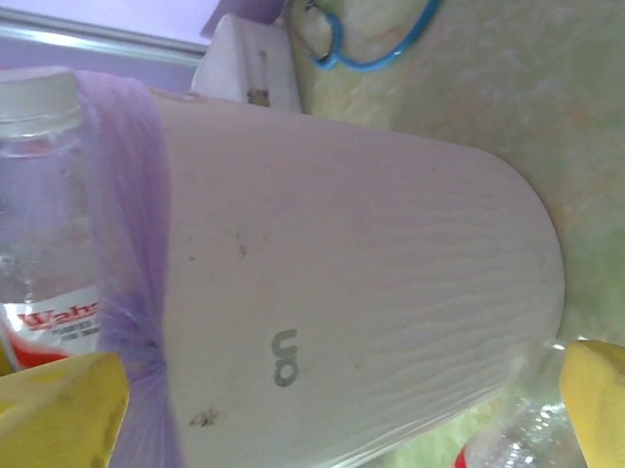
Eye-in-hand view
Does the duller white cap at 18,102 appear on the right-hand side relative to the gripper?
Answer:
no
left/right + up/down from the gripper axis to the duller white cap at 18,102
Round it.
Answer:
10 cm to the left and 4 cm up
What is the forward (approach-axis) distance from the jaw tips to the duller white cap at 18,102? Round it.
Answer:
approximately 7 cm
